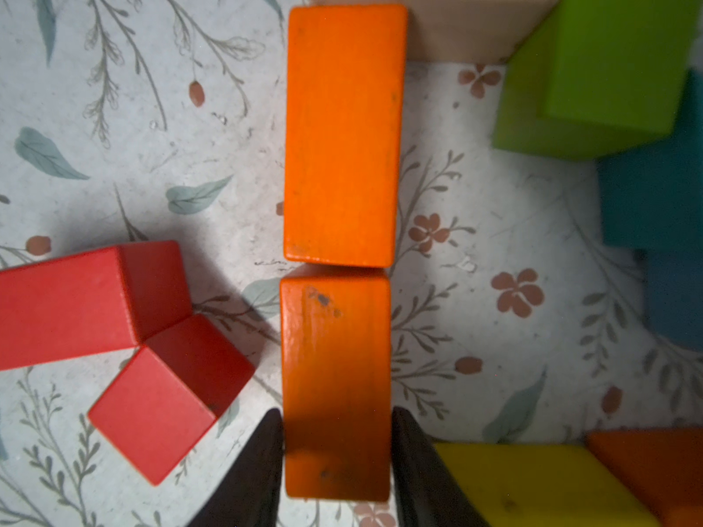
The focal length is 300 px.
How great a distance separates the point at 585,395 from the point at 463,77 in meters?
0.11

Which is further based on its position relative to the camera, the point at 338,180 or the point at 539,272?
the point at 539,272

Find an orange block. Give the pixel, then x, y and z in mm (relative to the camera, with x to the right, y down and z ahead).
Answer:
(335, 355), at (-5, 23, 79)

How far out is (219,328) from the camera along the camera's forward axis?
11.1cm

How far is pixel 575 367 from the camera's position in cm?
10.6

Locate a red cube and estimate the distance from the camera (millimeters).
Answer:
(155, 420), 84 millimeters

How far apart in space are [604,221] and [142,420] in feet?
0.50

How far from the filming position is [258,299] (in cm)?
10.9

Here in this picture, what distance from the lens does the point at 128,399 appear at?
0.274 feet

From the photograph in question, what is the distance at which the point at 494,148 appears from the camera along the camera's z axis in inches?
3.93

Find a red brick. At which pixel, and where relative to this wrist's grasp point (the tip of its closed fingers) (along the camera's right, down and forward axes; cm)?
(45,310), offset (-8.6, -3.6, -1.3)

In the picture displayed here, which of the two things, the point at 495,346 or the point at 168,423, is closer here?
the point at 168,423

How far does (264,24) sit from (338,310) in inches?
3.68

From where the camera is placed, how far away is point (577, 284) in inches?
4.07

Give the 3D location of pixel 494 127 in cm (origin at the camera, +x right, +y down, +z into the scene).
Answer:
(4.6, -4.1, 9.7)

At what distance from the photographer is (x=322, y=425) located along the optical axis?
0.08 metres

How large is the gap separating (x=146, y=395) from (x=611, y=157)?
15.3cm

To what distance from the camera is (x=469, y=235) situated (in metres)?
0.10

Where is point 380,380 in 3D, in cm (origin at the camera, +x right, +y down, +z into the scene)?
(0.7, 2.9, 7.9)

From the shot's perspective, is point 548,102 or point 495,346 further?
point 495,346
